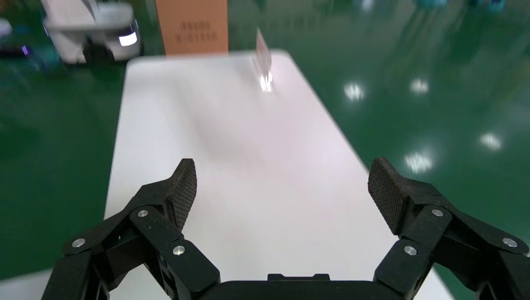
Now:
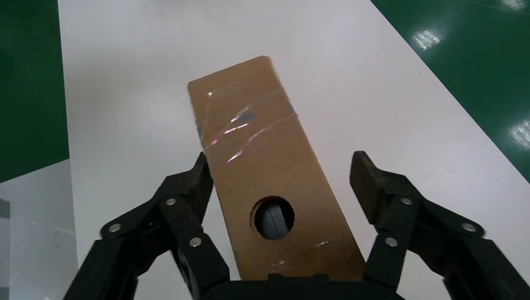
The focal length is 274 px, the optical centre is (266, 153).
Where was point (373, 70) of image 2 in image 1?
[379, 244]
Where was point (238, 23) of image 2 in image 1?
[265, 179]
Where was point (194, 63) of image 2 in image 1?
[223, 212]
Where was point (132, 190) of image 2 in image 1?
out of view
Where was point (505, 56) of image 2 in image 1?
[495, 200]
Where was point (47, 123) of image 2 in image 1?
[59, 208]
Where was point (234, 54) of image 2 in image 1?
[259, 209]
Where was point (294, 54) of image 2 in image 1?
[311, 216]
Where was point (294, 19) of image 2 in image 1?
[313, 182]
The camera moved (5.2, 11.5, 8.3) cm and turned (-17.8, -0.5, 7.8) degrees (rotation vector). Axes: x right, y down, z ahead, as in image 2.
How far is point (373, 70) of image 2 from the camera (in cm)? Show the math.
Same point in image 1: (379, 244)
Lens distortion: small
Without the rotation = (379, 244) rotated by (17.8, 0.5, -7.8) degrees = (382, 141)
Parallax in y = 141 − 70 = 71 px
Pixels from centre = 141 − 153 = -12 px
Depth = (focal length × move down − pixels from centre × move ahead) ÷ parallax = (274 × 11.5 − (-12) × 8.3) ÷ 71 = (3151 − (-99.6)) ÷ 71 = 3250.6 ÷ 71 = 45.8 cm
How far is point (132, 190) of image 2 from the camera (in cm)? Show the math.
Same point in image 1: out of view, so can't triangulate
Depth by eye ≈ 40.1 cm
